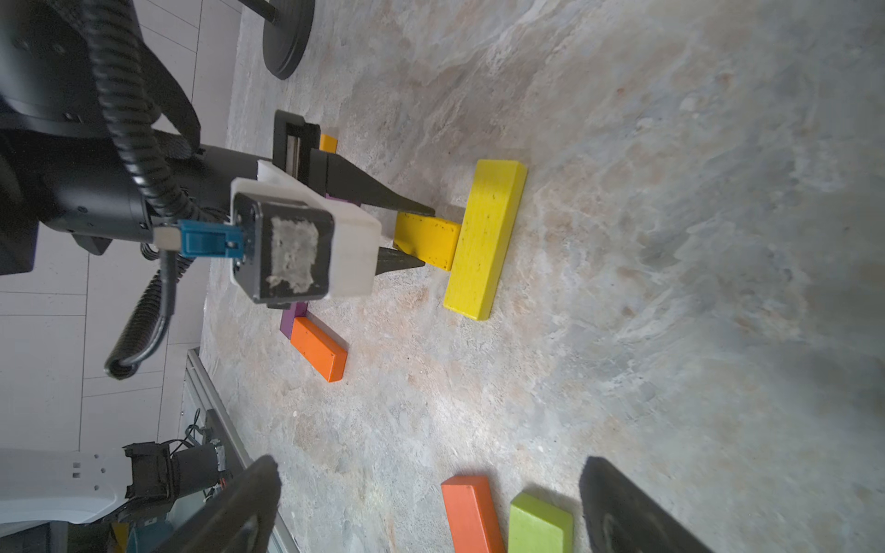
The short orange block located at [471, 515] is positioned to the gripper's right.
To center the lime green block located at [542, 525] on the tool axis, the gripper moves 5.9 cm to the right and 8.8 cm down.
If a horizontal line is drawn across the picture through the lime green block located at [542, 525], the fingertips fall above it.
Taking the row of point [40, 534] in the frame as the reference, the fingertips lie above it.
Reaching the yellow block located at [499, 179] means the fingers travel 4.1 cm to the right, 6.1 cm up and 13.7 cm forward.
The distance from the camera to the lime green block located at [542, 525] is 16.4 cm.
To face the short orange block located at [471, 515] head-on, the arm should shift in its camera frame down.
